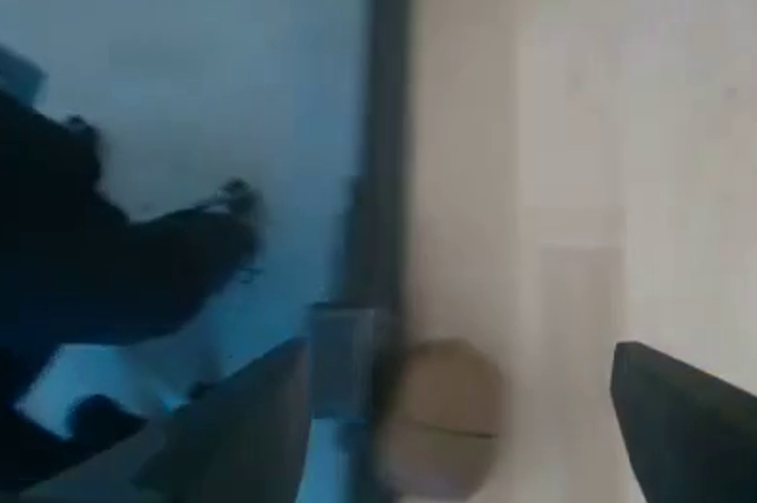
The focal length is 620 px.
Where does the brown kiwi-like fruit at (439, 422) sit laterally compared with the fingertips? Left by 0.3 cm.
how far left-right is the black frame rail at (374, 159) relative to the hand Left by 3.2 cm.
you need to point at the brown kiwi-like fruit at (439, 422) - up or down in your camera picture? Down.
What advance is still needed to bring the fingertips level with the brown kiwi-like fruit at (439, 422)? 10.3 cm.
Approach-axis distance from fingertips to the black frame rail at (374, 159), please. 20.9 cm.
